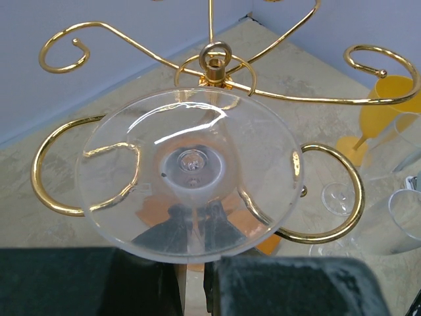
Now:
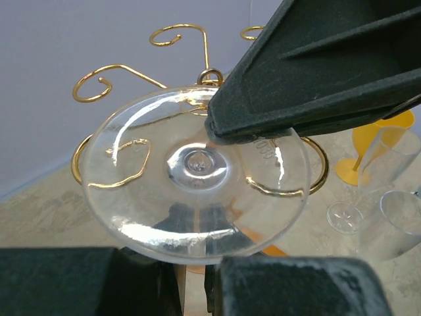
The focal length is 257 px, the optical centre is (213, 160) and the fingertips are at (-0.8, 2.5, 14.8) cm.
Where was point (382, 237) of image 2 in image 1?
[382, 233]
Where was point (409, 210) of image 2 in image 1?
[416, 211]
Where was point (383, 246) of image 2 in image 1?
[381, 242]
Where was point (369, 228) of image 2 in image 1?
[370, 222]
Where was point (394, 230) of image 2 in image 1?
[396, 230]
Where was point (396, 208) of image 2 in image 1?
[403, 208]
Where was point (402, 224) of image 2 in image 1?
[405, 224]
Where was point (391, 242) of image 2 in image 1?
[390, 240]
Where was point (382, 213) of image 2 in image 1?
[389, 212]
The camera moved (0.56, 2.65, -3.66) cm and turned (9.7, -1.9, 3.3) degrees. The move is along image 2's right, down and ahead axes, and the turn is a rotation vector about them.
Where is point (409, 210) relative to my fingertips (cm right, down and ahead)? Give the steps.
In image 1: (416, 211)
Lens distortion: small
Corrected for the turn = (416, 211) rotated by (-9.7, 1.9, -3.3) degrees = (444, 247)
Shift in y = 247 - 210 = 37 px
Pixels from centre = 247 - 160 = 87 px
Depth = (focal length × move down - pixels from centre × move ahead) / shift = (257 × 2.65 - 87 × (-3.66)) / 37 = (681.05 - (-318.42)) / 37 = 999.47 / 37 = 27.0 cm
Right of the camera ≈ 20.9 cm
Down from the camera ≈ 5.3 cm
From the fingertips = (right, down, depth) - fingertips = (20.9, 5.3, 27.0) - (-0.8, 2.5, 14.8) = (21.7, 2.8, 12.2) cm
Is that point where the fingertips would close? no
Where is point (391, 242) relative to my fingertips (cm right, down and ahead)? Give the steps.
In image 1: (390, 240)
Lens distortion: small
Corrected for the turn = (390, 240) rotated by (-9.7, 1.9, -3.3) degrees = (422, 282)
Shift in y = 282 - 242 = 40 px
Pixels from centre = 282 - 160 = 122 px
Depth = (focal length × move down - pixels from centre × move ahead) / shift = (257 × 2.65 - 122 × (-3.66)) / 40 = (681.05 - (-446.52)) / 40 = 1127.57 / 40 = 28.2 cm
Right of the camera ≈ 19.8 cm
Down from the camera ≈ 9.2 cm
From the fingertips = (right, down, depth) - fingertips = (19.8, 9.2, 28.2) - (-0.8, 2.5, 14.8) = (20.6, 6.7, 13.4) cm
Is that point where the fingertips would close? no
